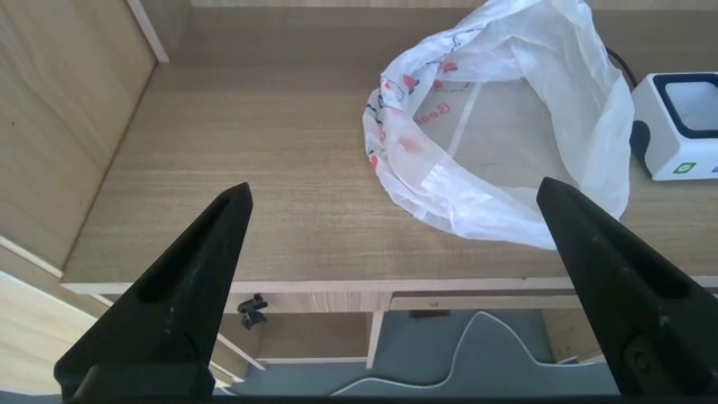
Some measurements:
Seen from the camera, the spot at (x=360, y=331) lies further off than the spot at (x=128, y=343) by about 78.8 centimeters.
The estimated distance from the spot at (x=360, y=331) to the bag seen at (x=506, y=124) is 59.1 centimeters.
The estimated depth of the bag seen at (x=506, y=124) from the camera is 45.0 centimeters.
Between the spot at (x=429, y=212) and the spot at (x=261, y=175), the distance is 18.3 centimeters.
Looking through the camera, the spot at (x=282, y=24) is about 54.3 centimeters away.
